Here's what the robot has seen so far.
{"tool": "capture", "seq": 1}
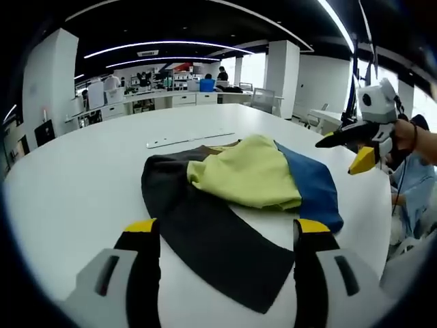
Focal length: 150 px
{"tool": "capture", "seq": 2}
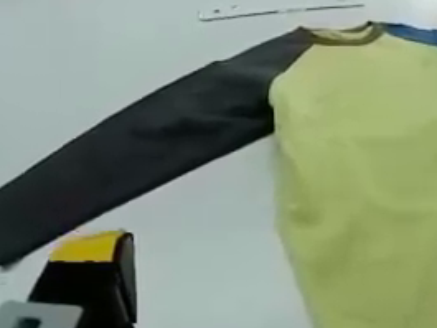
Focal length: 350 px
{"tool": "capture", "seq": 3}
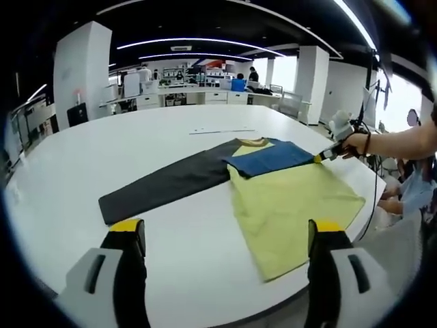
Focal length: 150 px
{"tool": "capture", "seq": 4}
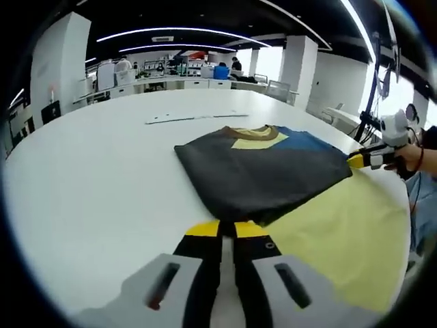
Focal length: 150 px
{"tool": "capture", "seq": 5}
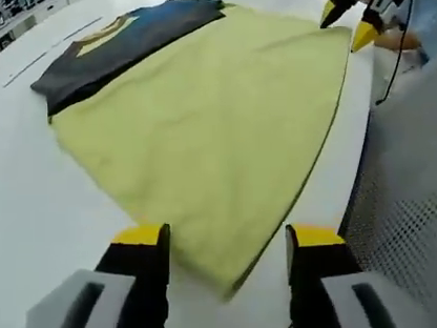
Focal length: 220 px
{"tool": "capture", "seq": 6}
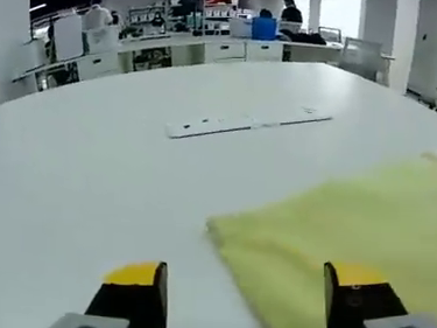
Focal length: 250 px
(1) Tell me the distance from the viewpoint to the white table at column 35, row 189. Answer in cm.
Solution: 25.8 centimetres, roughly.
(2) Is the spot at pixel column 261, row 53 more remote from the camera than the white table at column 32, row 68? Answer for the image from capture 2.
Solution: no
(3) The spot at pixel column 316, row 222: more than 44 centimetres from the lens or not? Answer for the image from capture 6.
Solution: no
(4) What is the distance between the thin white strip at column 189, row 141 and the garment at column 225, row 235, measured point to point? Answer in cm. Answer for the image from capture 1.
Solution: Just about 31.2 centimetres.
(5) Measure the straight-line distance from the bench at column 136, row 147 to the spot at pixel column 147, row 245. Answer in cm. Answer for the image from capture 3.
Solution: 37.1 centimetres or so.
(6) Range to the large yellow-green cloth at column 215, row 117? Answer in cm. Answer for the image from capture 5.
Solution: That's 18.0 centimetres.
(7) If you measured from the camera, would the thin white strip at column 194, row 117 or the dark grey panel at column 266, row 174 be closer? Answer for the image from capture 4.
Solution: The nearer one is the dark grey panel.
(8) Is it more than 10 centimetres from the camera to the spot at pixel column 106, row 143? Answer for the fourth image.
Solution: yes
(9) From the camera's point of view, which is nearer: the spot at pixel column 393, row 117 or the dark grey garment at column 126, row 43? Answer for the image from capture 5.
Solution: It looks like the spot at pixel column 393, row 117 is nearer.
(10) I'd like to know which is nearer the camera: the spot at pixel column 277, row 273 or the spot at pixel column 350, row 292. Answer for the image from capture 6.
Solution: Should be the spot at pixel column 350, row 292.
